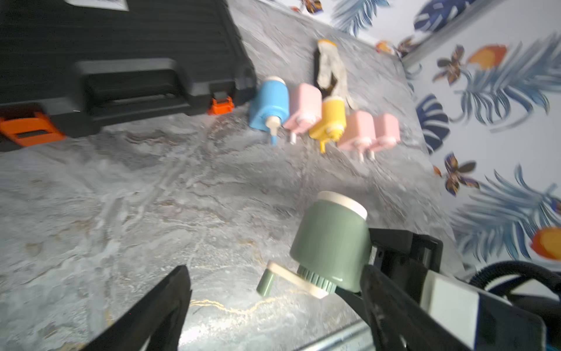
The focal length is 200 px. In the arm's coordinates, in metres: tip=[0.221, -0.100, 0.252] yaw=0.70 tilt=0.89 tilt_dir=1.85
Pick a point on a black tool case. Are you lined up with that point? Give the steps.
Black tool case: pixel (96, 67)
Where the gripper would land if lowered straight down: (204, 249)
Offset right in the picture ≈ -0.155 m
Offset up in the picture ≈ 0.197 m
Picture right, in the arm's axes = (cos(yaw), sin(yaw)) = (cos(0.70), sin(0.70)) = (0.765, 0.644)
Picture up, in the arm's axes = (-sin(yaw), cos(yaw)) = (-0.644, 0.765)
Move = offset right · picture right + offset up · picture up = -0.155 · (0.765, 0.644) + 0.197 · (-0.644, 0.765) = (-0.245, 0.051) m
Target = tip + move = (0.221, -0.100) + (-0.245, 0.051) = (-0.024, -0.049) m
Length of the move = √((-0.245)² + 0.051²) = 0.250 m
Lined up (within 0.02 m)? 0.250 ≥ 0.02, so no
